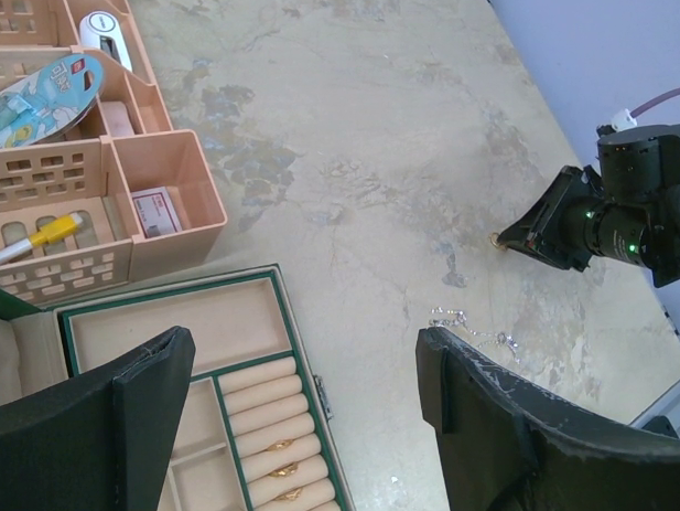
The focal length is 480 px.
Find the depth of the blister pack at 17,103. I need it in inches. 13.0 inches
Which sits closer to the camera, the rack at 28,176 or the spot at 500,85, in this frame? the rack at 28,176
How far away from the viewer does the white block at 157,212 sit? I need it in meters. 0.405 meters
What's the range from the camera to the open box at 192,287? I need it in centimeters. 35.6 centimeters
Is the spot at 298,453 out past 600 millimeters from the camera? no
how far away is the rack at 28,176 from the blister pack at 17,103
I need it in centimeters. 5.1 centimeters
